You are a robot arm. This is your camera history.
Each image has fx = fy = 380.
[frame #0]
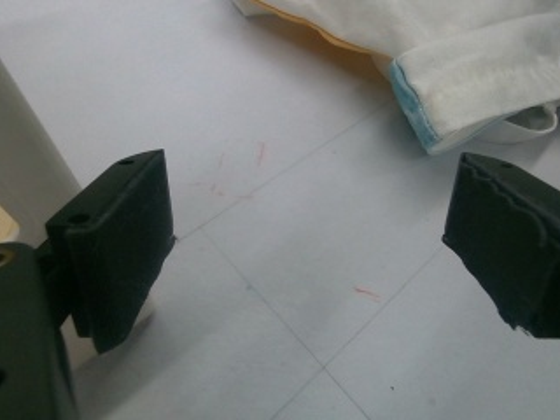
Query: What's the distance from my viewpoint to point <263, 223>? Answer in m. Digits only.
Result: 0.204
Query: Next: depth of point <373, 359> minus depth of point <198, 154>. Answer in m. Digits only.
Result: -0.062
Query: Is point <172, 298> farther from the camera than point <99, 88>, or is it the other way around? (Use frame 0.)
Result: point <99, 88>
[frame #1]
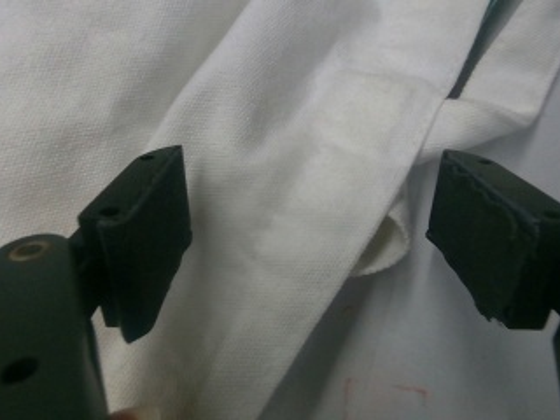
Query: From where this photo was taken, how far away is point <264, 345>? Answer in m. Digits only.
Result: 0.084
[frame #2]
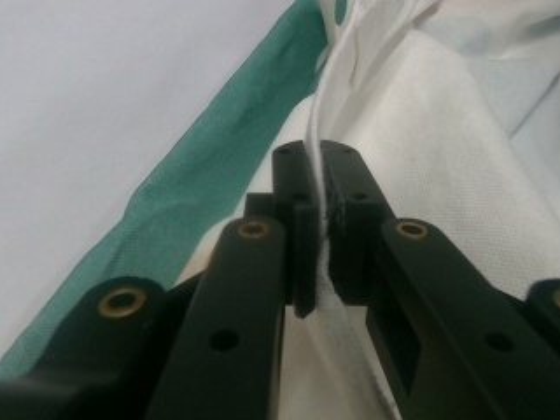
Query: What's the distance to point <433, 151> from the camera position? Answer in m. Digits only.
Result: 0.158
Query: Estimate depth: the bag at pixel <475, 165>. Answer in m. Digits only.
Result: 0.154
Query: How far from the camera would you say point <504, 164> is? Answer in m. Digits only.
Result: 0.152
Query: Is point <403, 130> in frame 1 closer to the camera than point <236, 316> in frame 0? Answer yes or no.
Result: Yes
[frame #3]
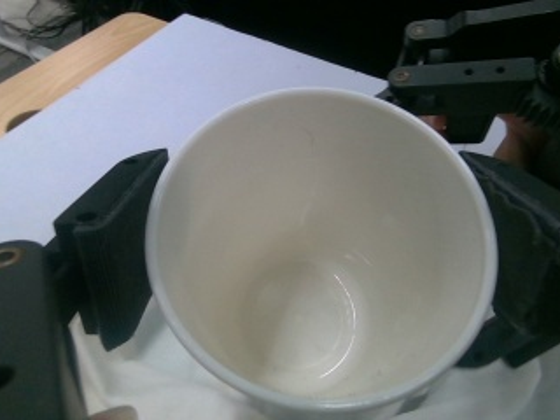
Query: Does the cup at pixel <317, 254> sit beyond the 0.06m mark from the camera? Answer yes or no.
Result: Yes
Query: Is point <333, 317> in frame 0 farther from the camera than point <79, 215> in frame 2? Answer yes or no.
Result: Yes
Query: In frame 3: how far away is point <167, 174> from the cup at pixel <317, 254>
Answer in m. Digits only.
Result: 0.063
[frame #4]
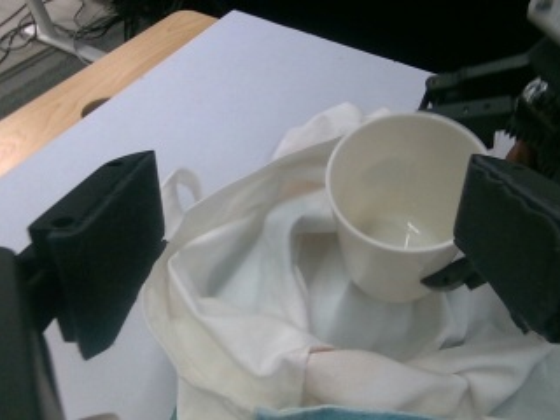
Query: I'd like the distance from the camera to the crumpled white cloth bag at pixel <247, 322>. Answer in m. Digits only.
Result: 0.208
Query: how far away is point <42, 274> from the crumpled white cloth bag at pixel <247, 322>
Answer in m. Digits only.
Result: 0.149
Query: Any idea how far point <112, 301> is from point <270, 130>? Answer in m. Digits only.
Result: 0.338
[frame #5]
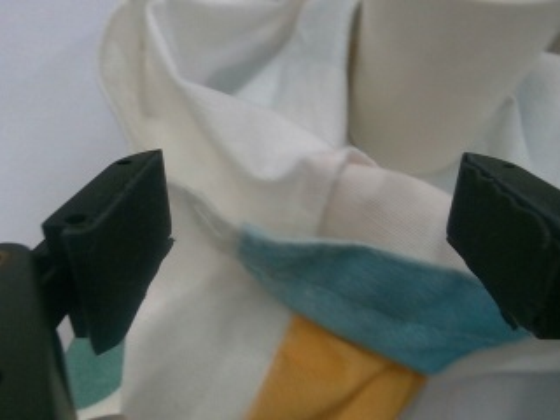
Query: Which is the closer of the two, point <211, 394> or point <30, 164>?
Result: point <211, 394>
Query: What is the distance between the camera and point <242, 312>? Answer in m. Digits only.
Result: 0.166
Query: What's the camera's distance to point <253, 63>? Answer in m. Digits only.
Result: 0.199
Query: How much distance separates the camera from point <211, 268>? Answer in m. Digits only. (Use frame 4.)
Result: 0.239
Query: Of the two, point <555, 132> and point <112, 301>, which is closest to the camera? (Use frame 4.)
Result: point <112, 301>
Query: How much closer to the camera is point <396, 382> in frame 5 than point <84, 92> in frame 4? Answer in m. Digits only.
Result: 0.314
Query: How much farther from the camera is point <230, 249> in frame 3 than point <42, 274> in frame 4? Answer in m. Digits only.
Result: 0.046
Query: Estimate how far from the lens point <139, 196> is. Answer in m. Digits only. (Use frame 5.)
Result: 0.088
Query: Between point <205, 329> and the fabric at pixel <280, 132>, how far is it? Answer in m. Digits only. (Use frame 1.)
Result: 0.052
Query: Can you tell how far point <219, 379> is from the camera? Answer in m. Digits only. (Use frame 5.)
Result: 0.154
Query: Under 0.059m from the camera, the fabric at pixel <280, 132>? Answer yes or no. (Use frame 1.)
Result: No
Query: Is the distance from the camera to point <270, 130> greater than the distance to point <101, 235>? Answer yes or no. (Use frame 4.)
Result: Yes
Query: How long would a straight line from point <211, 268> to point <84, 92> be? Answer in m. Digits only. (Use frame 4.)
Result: 0.348
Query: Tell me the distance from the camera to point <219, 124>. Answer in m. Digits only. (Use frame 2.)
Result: 0.170
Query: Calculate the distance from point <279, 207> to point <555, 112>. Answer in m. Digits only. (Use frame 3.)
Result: 0.102
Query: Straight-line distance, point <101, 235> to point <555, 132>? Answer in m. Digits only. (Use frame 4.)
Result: 0.199
